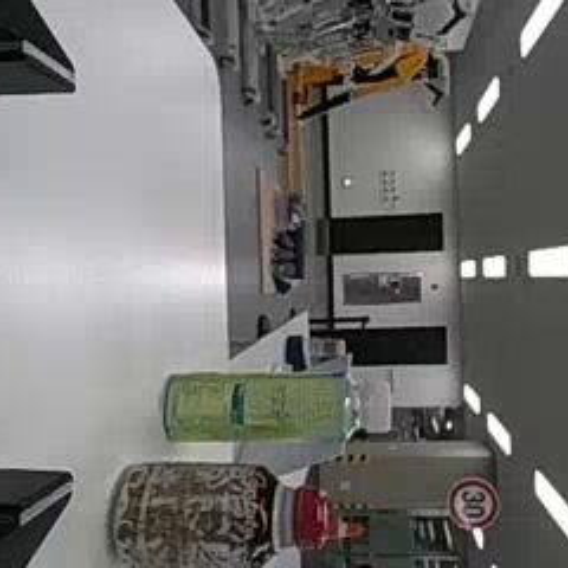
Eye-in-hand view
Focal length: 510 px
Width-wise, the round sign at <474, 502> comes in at 44.7 cm.
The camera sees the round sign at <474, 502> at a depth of 464.4 cm.
